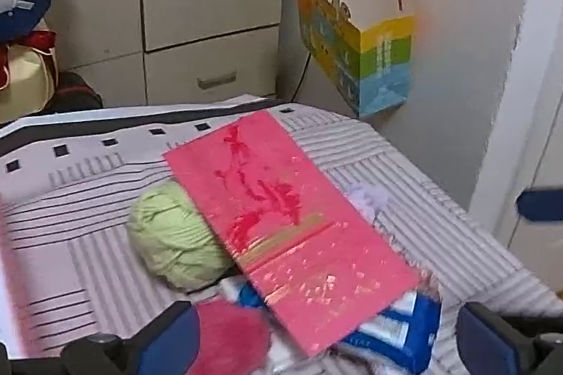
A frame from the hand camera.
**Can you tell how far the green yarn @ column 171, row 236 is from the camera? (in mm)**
341 mm

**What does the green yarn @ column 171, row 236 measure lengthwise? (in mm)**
76 mm

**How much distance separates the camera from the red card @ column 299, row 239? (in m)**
0.338 m

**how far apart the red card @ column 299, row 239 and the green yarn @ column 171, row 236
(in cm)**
8.4 cm

